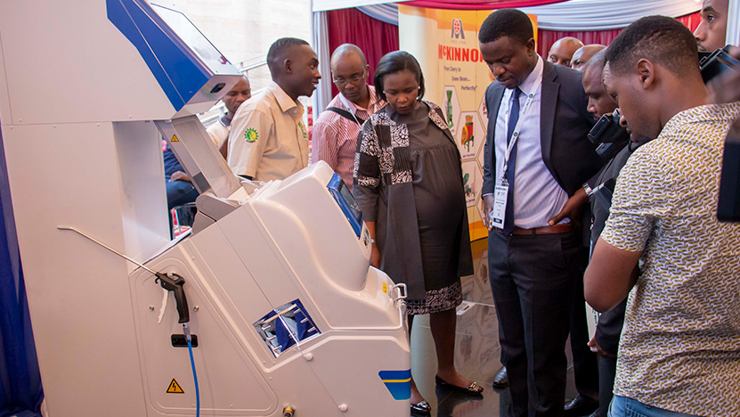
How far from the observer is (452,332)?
2435mm

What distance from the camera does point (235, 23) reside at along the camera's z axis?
5.05m

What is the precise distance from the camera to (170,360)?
1.41 metres

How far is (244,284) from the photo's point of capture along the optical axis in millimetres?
1333

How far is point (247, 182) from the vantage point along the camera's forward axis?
1.66m

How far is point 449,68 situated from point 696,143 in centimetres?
404

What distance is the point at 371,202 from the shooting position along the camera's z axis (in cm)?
223

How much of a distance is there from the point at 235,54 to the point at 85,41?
13.3 feet

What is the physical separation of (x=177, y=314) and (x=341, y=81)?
1.66 metres

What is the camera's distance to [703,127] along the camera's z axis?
867mm

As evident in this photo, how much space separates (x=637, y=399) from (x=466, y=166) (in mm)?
4153

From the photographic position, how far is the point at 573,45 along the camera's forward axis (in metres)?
3.47

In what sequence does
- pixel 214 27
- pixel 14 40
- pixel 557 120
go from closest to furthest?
pixel 14 40
pixel 557 120
pixel 214 27

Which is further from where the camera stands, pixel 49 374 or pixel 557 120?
pixel 557 120

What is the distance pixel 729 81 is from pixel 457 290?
1.92 metres

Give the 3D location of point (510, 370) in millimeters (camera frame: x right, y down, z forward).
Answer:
(532, 611, 2010)

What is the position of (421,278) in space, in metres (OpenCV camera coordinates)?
(0.21, 0.29, 2.20)

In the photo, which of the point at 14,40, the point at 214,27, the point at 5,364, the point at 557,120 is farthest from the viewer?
the point at 214,27

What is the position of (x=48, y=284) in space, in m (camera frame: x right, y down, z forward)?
(-0.86, 0.20, 1.41)

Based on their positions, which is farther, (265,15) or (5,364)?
(265,15)

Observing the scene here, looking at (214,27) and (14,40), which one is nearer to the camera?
(14,40)

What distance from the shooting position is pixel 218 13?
16.0 feet

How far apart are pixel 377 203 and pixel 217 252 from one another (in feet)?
3.32
